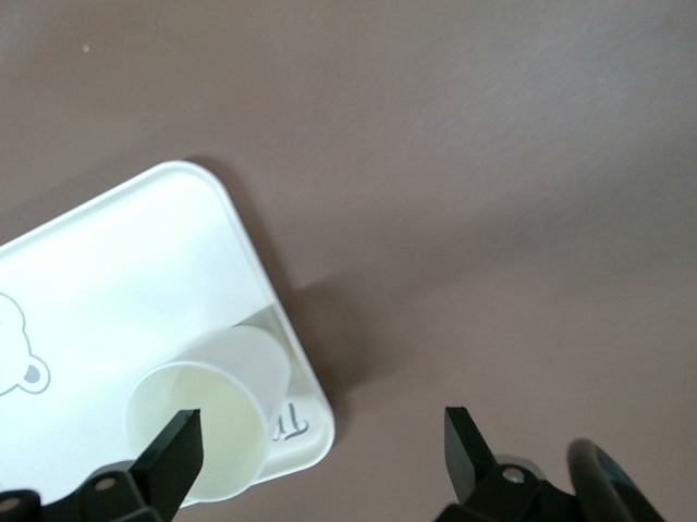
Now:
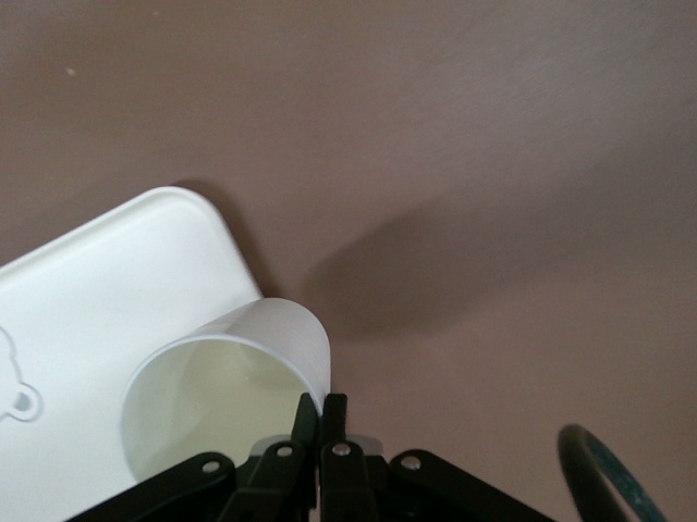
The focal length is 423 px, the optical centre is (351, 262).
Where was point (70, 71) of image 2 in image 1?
[85, 48]
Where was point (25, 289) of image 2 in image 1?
[37, 262]
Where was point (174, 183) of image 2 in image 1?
[186, 157]
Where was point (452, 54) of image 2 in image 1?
[463, 32]
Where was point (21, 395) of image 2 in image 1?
[30, 367]
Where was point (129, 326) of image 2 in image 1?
[137, 301]
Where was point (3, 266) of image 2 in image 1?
[16, 238]
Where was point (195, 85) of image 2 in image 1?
[208, 61]
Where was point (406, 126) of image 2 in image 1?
[416, 104]
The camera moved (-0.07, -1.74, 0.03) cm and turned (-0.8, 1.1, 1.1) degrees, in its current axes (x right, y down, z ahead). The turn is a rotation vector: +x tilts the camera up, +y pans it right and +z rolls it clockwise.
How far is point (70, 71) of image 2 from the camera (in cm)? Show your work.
Match in image 1: (85, 48)
Lens distortion: small
Without the rotation = (85, 48) rotated by (0.8, -1.1, -1.1) degrees = (67, 43)
Shift in y = 43 - 71 = -28 px
Pixels from centre = 43 - 262 = -219 px
Depth = (focal length * move down - pixels from centre * move ahead) / shift = (423 * (-1.74) - (-219) * 0.03) / (-28) = (-736.02 - (-6.57)) / (-28) = -729.45 / (-28) = 26.1 cm
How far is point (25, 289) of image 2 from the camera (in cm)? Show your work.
Match in image 1: (37, 262)
Lens distortion: small
Without the rotation = (37, 262) rotated by (0.8, -1.1, -1.1) degrees = (24, 262)
Shift in y = 262 - 289 = -27 px
Pixels from centre = 262 - 262 = 0 px
Depth = (focal length * move down - pixels from centre * move ahead) / shift = (423 * (-1.74) - 0 * 0.03) / (-27) = (-736.02 - 0) / (-27) = -736.02 / (-27) = 27.3 cm
